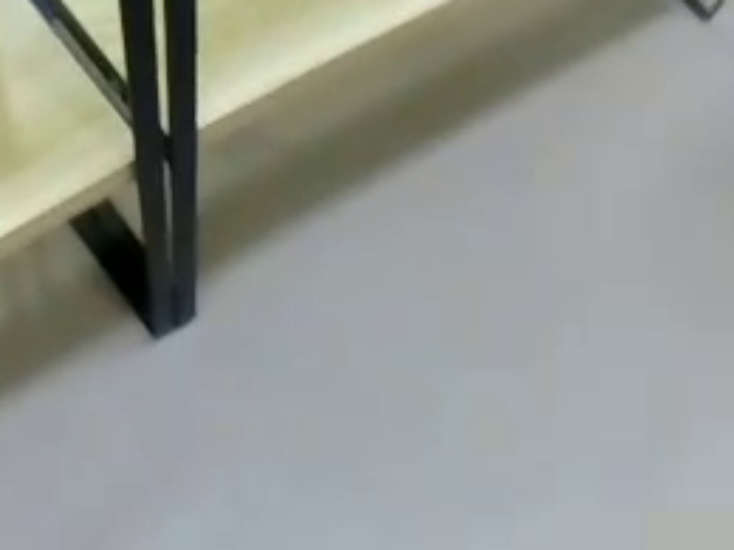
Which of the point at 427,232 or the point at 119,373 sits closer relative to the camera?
the point at 119,373

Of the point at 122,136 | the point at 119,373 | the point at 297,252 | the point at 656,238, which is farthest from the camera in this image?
the point at 656,238

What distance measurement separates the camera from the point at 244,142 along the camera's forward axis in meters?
0.547

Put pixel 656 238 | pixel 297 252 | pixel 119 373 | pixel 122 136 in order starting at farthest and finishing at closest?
pixel 656 238 → pixel 297 252 → pixel 119 373 → pixel 122 136

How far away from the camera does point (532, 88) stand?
0.594m

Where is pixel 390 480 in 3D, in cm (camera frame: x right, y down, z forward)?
(1.2, 9.7, 48.1)

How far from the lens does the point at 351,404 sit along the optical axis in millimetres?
494

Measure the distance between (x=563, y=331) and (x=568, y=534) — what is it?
106 millimetres

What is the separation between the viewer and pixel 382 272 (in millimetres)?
527

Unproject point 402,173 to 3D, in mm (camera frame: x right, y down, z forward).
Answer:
(20, -55, 554)

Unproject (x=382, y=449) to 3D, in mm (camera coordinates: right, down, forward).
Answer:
(8, 83, 487)

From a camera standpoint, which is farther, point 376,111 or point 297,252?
point 376,111

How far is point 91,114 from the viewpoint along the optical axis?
35.6 cm

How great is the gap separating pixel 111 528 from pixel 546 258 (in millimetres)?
266

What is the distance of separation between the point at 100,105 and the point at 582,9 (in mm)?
372

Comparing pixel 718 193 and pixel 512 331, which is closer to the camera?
pixel 512 331

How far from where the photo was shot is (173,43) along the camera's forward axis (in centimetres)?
29.6

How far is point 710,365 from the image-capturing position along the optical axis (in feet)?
1.761

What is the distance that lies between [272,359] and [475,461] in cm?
11.1

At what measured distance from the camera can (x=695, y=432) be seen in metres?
0.518

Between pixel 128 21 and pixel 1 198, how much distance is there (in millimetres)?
95

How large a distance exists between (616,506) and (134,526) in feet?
0.777

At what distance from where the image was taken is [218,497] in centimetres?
46.4
